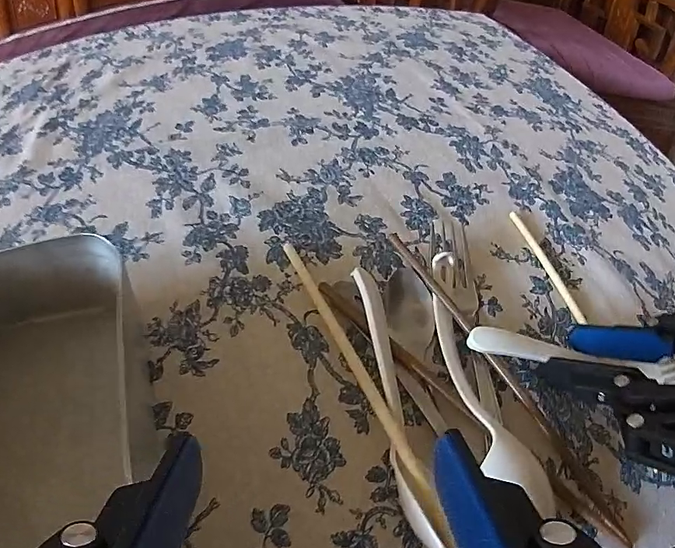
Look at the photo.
The metal tray at pixel (8, 381) is how far from the camera, in centimetres? A rough figure will do. Answer in JSON.
Answer:
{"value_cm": 20}
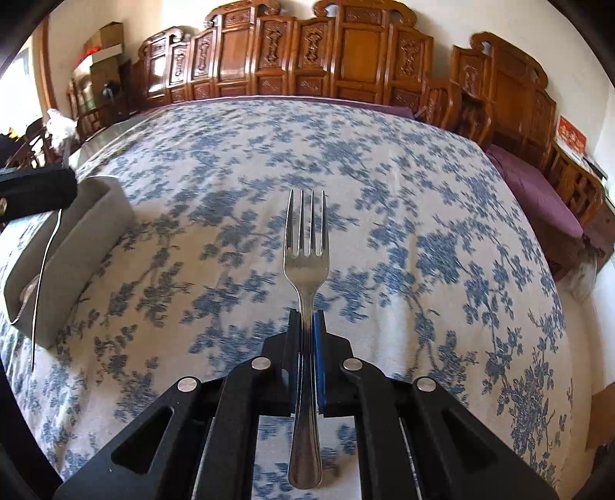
The spot at (495, 180) is how far from the camera, in centimetres? A rough figure will do. Answer in JSON.
Answer:
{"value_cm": 32}
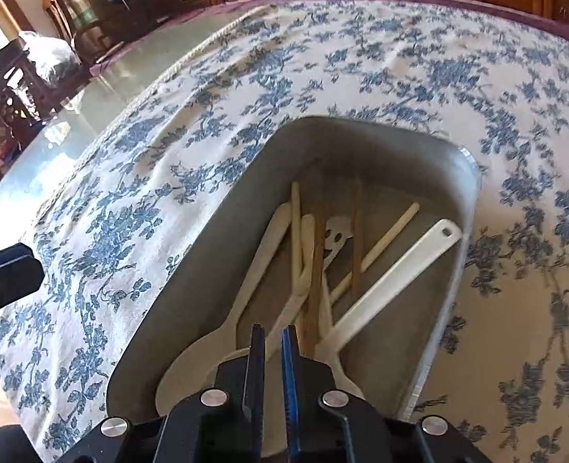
The white ladle at pixel (397, 276) is how far from the camera, in centimetres? A rough figure will do. Answer in JSON.
Answer:
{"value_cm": 15}
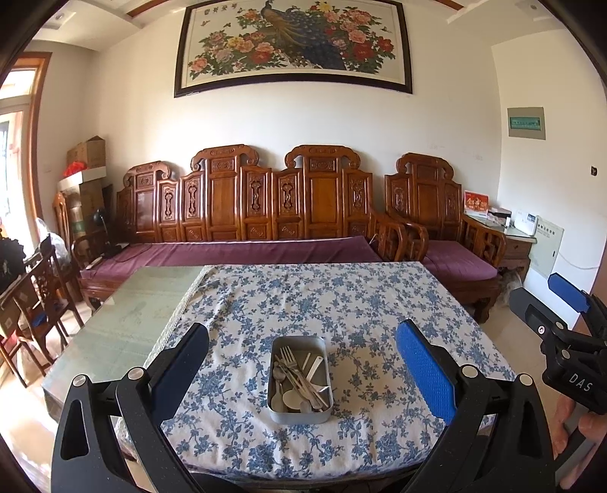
The metal tin at pixel (299, 379) is how far from the camera, in centimetres? A rough figure will do. Answer in JSON.
Answer:
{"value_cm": 46}
